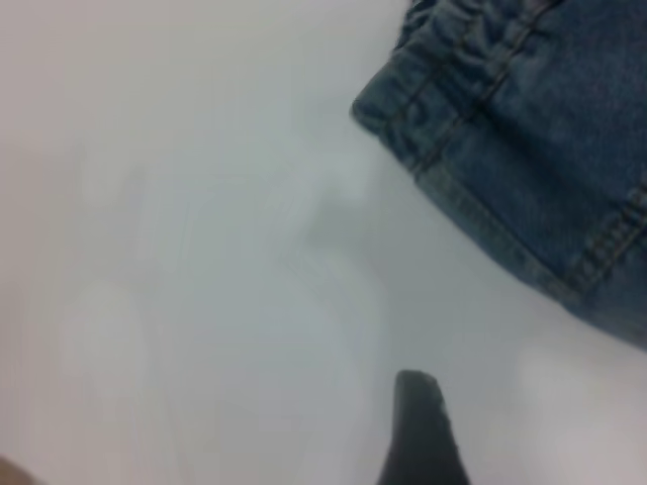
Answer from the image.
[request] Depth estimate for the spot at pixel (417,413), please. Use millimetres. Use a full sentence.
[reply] From the look of it, the spot at pixel (417,413) is 104 millimeters from the camera.
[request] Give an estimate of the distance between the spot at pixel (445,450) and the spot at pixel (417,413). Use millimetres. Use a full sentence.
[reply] Measured in 3D, the distance from the spot at pixel (445,450) to the spot at pixel (417,413) is 11 millimeters.
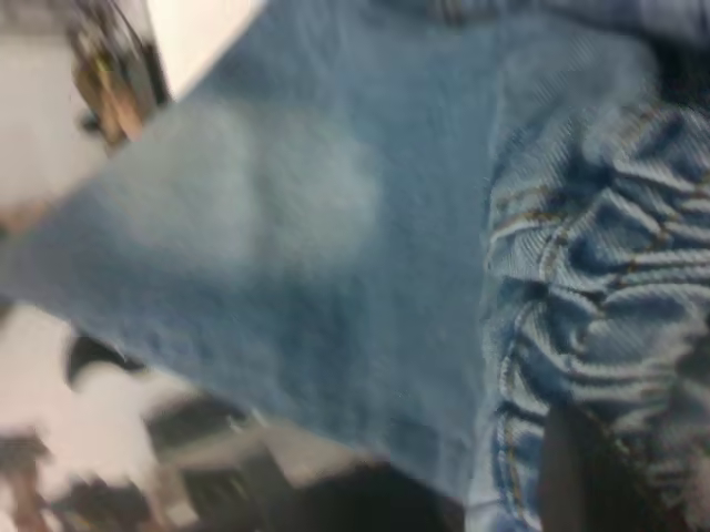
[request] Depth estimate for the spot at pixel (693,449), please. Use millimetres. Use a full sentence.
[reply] From the look of it, the spot at pixel (693,449) is 108 millimeters from the camera.
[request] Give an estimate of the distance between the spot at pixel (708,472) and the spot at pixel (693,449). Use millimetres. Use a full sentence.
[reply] Measured in 3D, the distance from the spot at pixel (708,472) to the spot at pixel (693,449) is 4 millimeters.
